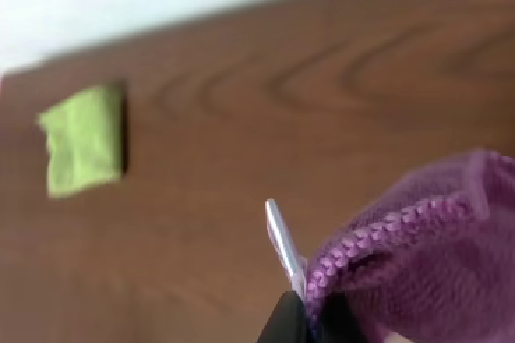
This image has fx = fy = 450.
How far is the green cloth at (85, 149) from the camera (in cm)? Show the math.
Real size ≈ 13.1 cm
Edge pixels: (79, 92), (90, 185)
Size in the image = √((90 - 79)² + (185 - 92)²) = 94 px
Distance from the camera = focal length · real size / size in the image = 450 · 13.1 / 94 = 62.7 cm
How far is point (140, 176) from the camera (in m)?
0.599
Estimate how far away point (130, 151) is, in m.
0.620
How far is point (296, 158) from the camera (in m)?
0.461
